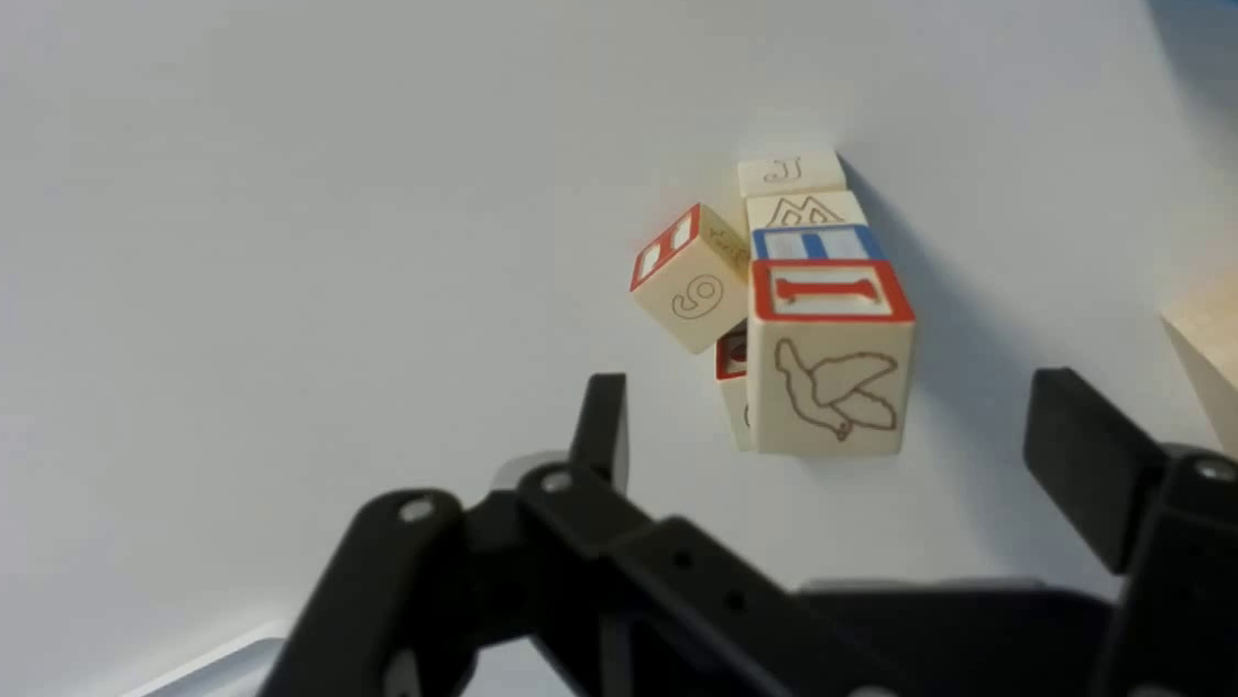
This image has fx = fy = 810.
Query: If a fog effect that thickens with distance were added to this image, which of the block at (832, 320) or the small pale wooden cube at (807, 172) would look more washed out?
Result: the small pale wooden cube
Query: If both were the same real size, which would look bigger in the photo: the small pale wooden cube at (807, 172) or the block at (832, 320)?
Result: the block
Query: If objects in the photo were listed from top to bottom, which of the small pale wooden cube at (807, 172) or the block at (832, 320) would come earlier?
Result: the small pale wooden cube
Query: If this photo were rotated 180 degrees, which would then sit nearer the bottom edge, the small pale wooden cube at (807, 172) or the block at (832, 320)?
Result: the small pale wooden cube
